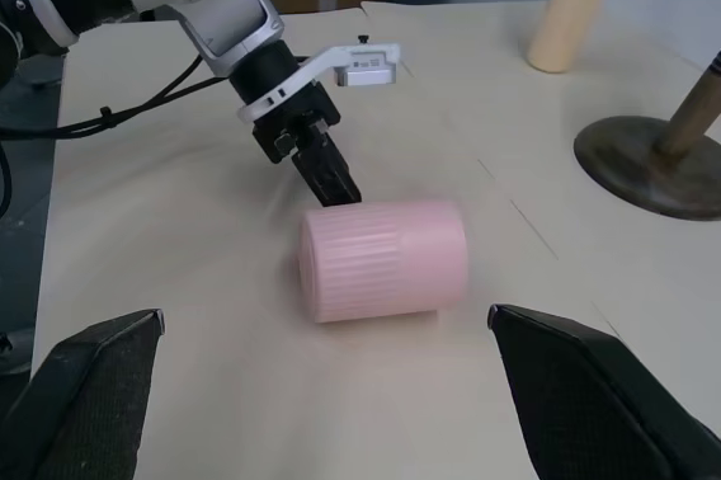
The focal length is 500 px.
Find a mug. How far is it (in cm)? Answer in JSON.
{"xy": [385, 259], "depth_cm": 29.1}
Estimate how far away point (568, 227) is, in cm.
41.4
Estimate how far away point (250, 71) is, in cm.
32.6
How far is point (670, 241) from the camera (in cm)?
40.5
